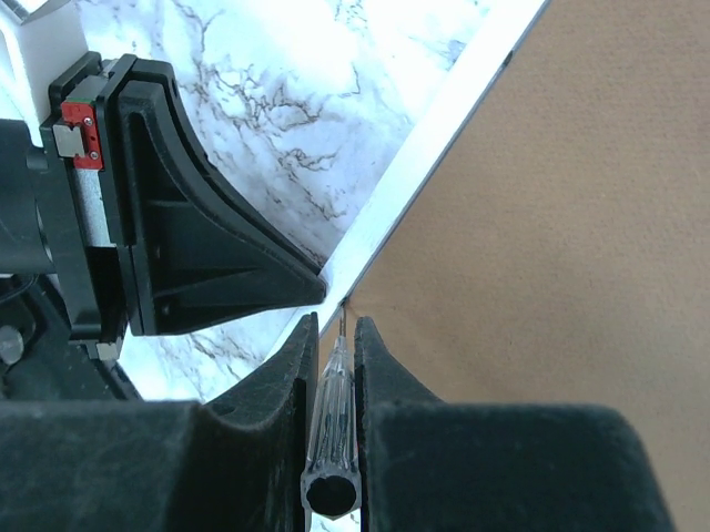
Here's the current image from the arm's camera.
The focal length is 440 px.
Is the spot at pixel (582, 133) at less than 30 cm from the camera? (yes/no)
Yes
Tell me the distance from the viewpoint to the spot at pixel (57, 245). (Unit: centimetres)
13.7
Camera-to-spot at pixel (280, 428) range (centimetres)?
6.3
Figure out whether the spot at pixel (371, 222) or the spot at pixel (67, 233) is nearer the camera.
spot at pixel (67, 233)
Is the spot at pixel (286, 111) further away from the camera than the spot at pixel (204, 452)? (yes/no)
Yes
Give the 3D distance separating the spot at pixel (280, 428) and the spot at pixel (286, 111). (Unit: centimetres)
21.8
